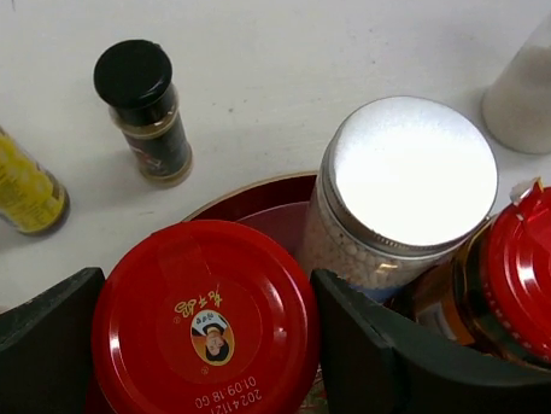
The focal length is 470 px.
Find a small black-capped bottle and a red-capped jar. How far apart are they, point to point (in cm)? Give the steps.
Small black-capped bottle: pixel (132, 73), depth: about 23.8 cm
Red-capped jar: pixel (526, 293), depth: about 15.7 cm
Offset in the image plane: about 17.9 cm
Depth offset = 23.8 - 15.7 = 8.1 cm
Straight-line distance = sqrt(offset in the image plane^2 + depth offset^2) = sqrt(17.9^2 + 8.1^2) = 19.6 cm
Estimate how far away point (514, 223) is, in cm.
16.4
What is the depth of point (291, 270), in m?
0.135
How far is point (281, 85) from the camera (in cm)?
35.2
